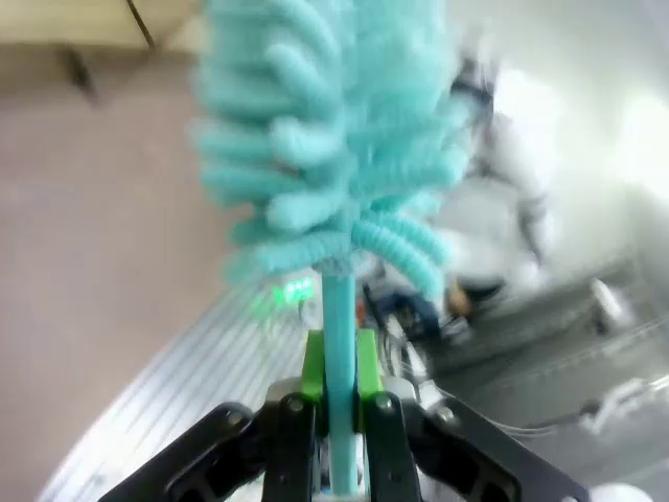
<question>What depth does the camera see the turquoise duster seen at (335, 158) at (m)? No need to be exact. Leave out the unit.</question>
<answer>0.09</answer>
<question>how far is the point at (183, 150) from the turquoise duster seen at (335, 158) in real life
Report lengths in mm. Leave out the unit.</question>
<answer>669</answer>
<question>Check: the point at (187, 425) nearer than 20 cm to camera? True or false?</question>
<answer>false</answer>
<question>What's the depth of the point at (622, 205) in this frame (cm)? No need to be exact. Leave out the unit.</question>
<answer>284</answer>
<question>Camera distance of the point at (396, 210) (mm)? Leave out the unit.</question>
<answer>102</answer>
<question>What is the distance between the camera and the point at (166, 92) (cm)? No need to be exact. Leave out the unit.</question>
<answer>68</answer>
